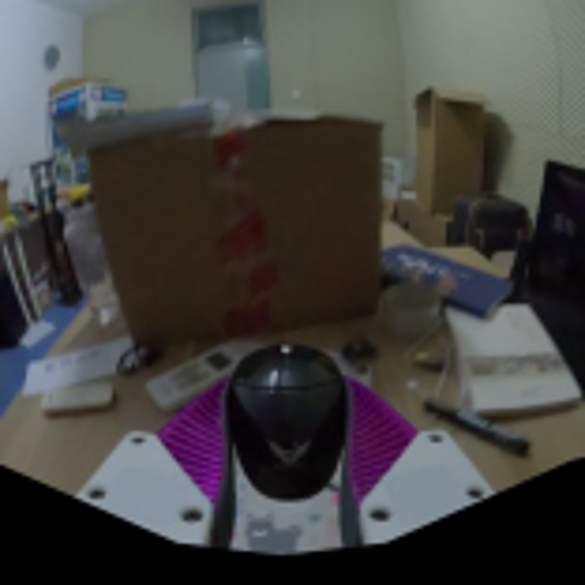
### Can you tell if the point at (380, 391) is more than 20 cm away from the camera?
yes

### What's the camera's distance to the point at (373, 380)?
40.8 cm

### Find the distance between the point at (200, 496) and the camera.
7.5 cm

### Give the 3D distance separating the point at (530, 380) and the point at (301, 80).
362.1 cm

